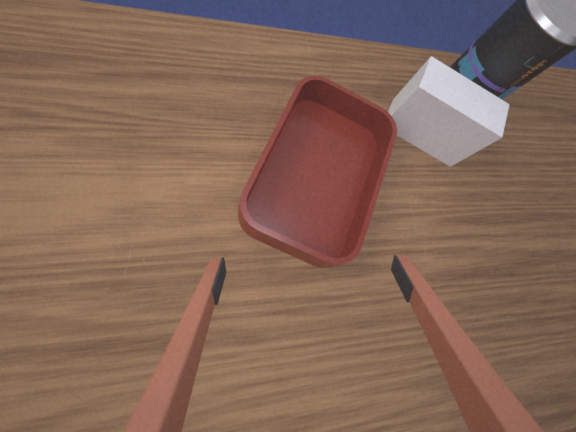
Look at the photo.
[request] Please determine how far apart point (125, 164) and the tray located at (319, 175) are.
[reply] About 0.174 m
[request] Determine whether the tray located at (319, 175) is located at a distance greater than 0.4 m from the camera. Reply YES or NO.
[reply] NO
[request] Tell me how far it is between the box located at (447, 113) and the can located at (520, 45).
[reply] About 0.075 m
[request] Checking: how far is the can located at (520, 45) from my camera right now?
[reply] About 0.239 m
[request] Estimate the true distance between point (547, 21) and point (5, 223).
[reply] About 0.448 m
